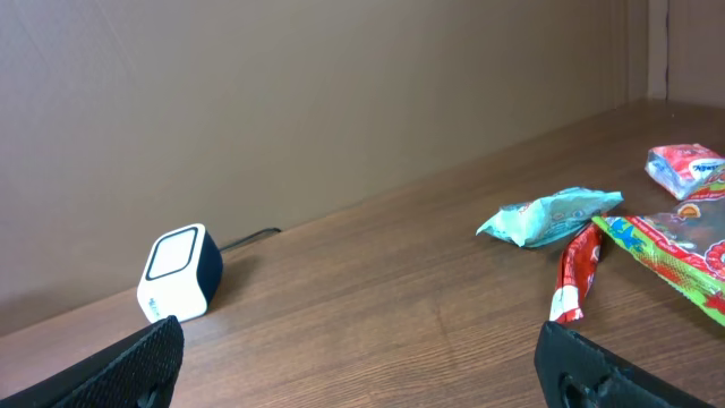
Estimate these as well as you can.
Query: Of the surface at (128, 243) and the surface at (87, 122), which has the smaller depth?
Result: the surface at (87, 122)
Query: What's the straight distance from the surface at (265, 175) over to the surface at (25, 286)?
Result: 466 mm
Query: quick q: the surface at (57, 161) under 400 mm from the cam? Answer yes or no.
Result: no
